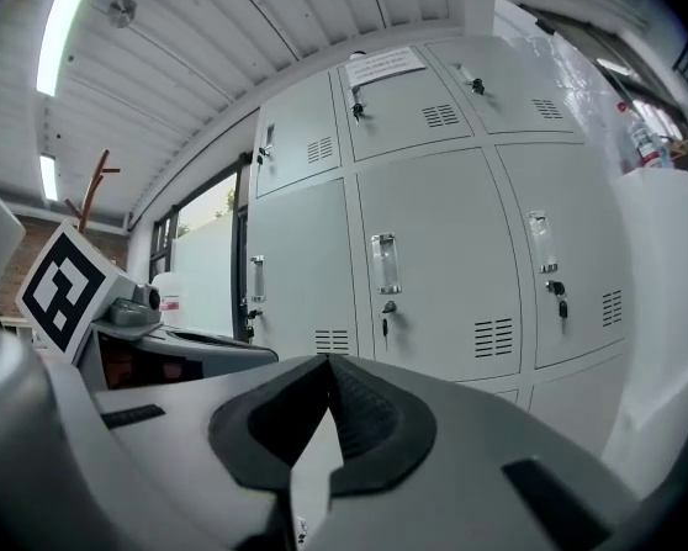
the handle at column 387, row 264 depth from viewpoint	13.0in
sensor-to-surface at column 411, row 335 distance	12.2in
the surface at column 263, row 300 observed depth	15.7in
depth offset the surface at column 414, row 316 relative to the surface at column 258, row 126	-7.3in
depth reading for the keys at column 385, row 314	12.8in
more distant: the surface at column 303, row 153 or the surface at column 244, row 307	the surface at column 244, row 307
